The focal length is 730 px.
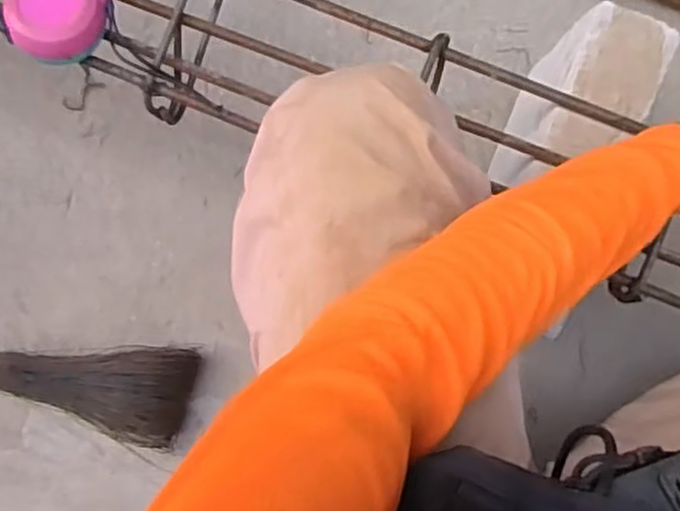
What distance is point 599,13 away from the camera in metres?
0.623

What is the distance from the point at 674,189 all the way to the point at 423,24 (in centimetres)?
42.5

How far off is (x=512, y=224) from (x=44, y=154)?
572mm

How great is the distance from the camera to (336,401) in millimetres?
330

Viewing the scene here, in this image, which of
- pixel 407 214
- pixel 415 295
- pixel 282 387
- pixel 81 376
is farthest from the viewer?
pixel 81 376

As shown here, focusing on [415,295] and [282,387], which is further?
[415,295]

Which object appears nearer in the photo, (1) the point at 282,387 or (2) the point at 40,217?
(1) the point at 282,387

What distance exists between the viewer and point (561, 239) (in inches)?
17.00

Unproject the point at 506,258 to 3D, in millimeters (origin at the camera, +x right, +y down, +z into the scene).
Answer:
(91, 2, 415)

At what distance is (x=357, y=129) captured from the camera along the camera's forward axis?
0.465 m

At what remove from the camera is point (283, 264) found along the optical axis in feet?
1.559

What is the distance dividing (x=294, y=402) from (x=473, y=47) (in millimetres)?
596

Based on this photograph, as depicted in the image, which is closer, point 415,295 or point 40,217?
point 415,295

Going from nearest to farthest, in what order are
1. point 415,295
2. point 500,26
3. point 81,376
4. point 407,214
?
point 415,295 < point 407,214 < point 81,376 < point 500,26

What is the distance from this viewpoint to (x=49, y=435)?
784mm

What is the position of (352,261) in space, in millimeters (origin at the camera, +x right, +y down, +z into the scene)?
(7, 4, 454)

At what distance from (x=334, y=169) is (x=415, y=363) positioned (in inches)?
5.55

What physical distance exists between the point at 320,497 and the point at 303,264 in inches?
7.66

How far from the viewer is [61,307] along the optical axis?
789 mm

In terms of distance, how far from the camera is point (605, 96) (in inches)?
24.40

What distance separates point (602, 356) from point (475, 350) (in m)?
0.466

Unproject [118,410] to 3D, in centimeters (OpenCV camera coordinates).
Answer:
(-23.3, 16.2, 74.3)

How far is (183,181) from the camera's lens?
31.83 inches
